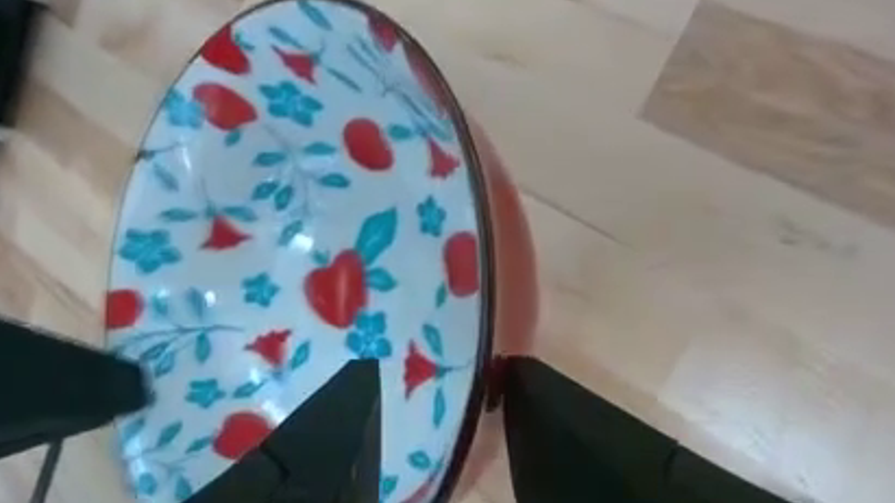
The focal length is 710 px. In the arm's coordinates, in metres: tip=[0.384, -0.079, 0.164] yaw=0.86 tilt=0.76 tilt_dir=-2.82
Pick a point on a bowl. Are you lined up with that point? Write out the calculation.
Bowl: at (323, 244)
Going straight down, the gripper lands at: (734, 329)
Error right in the picture ≈ -0.063 m
Error up in the picture ≈ 0.027 m
Picture right, in the arm's axes = (cos(yaw), sin(yaw)) = (cos(0.86), sin(0.86)) = (0.652, 0.758)
Picture up, in the arm's axes = (-sin(yaw), cos(yaw)) = (-0.758, 0.652)
Move = error right × picture right + error up × picture up = -0.063 × (0.652, 0.758) + 0.027 × (-0.758, 0.652) = (-0.062, -0.030) m
New position = tip + move = (0.384, -0.079) + (-0.062, -0.030) = (0.322, -0.109) m
Length of the move = √((-0.062)² + (-0.030)²) = 0.069 m
Lined up (within 0.02 m)? 0.069 ≥ 0.02, so no
